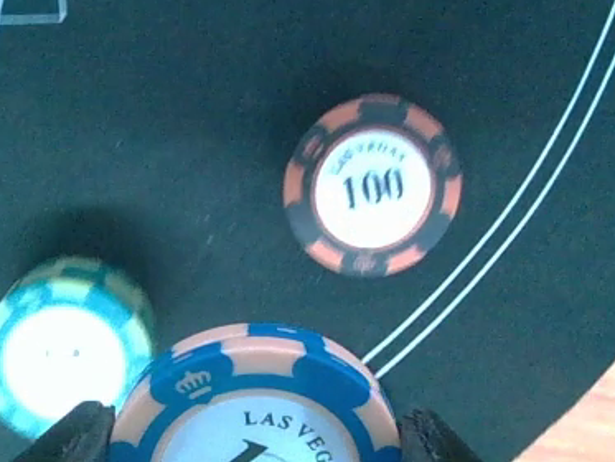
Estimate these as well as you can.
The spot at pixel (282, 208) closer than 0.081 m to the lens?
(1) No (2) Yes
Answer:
(1)
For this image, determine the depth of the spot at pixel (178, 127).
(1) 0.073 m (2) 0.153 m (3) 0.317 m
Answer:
(2)
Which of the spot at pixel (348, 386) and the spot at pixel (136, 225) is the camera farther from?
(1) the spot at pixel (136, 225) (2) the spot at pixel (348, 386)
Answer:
(1)
